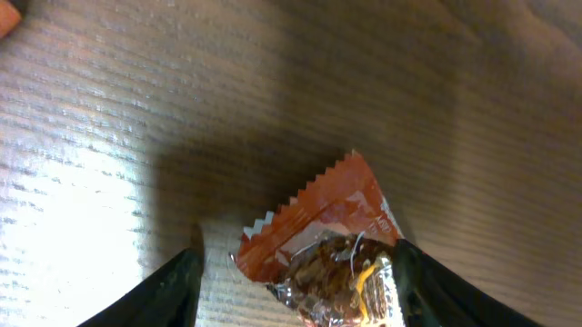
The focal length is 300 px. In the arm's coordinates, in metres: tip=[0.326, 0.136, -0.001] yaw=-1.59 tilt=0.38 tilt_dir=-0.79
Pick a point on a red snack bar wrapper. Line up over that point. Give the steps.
Red snack bar wrapper: pixel (316, 249)
Going straight down, the gripper lands at: (287, 270)
Offset right in the image ≈ 0.007 m
Offset up in the image ≈ 0.009 m
Image right, in the arm's axes = (cos(yaw), sin(yaw)) = (cos(-1.59), sin(-1.59)) = (-0.019, -1.000)
Image up, in the arm's axes = (-sin(yaw), cos(yaw)) = (1.000, -0.019)
Move = offset right * image right + offset up * image up = 0.007 * (-0.019, -1.000) + 0.009 * (1.000, -0.019) = (0.009, -0.007) m
New position = tip + move = (0.326, 0.136) + (0.009, -0.007) = (0.335, 0.129) m
Length of the move = sqrt(0.009^2 + (-0.007)^2) = 0.011 m
Already lined up (within 0.02 m)? 0.011 < 0.02, so yes
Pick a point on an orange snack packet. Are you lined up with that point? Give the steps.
Orange snack packet: pixel (340, 205)
Going straight down, the gripper lands at: (287, 270)
Offset right in the image ≈ 0.016 m
Offset up in the image ≈ 0.021 m
Image right, in the arm's axes = (cos(yaw), sin(yaw)) = (cos(-1.59), sin(-1.59)) = (-0.019, -1.000)
Image up, in the arm's axes = (-sin(yaw), cos(yaw)) = (1.000, -0.019)
Move = offset right * image right + offset up * image up = 0.016 * (-0.019, -1.000) + 0.021 * (1.000, -0.019) = (0.021, -0.016) m
New position = tip + move = (0.326, 0.136) + (0.021, -0.016) = (0.347, 0.120) m
Length of the move = sqrt(0.021^2 + (-0.016)^2) = 0.026 m
Lined up (within 0.02 m)? 0.026 >= 0.02, so no
